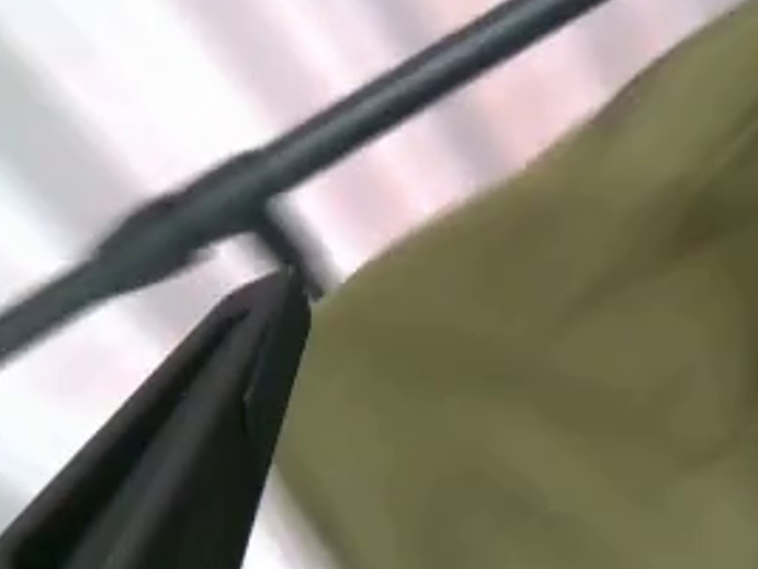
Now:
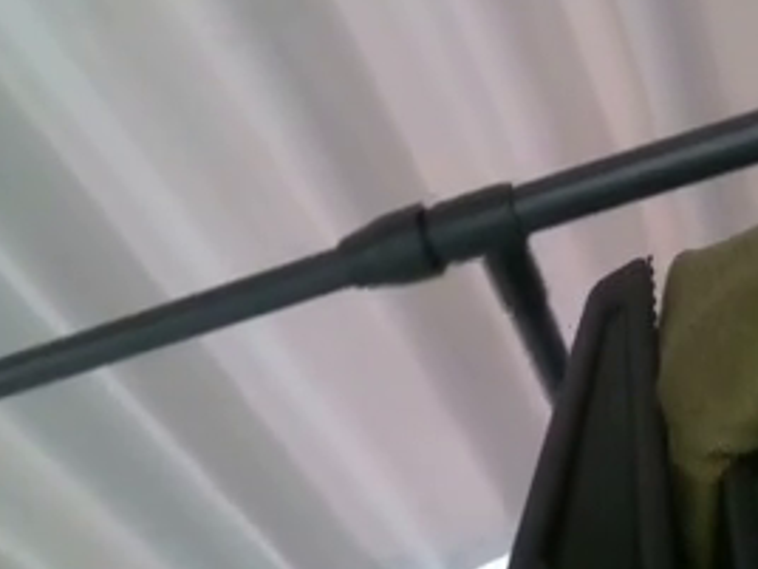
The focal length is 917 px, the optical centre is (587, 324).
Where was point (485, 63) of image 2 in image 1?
[227, 114]
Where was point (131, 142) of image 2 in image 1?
out of view
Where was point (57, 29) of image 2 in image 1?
out of view
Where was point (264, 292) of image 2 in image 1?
[16, 325]
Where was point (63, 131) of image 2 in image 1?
out of view
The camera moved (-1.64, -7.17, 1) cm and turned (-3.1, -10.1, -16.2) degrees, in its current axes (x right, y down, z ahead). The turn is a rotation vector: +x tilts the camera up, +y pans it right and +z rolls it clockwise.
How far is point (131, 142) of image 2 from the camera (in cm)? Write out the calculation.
Match in image 1: out of view, so can't triangulate
Depth ≈ 104.6 cm
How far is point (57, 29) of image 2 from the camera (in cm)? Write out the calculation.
Match in image 1: out of view, so can't triangulate
Depth ≈ 95.8 cm
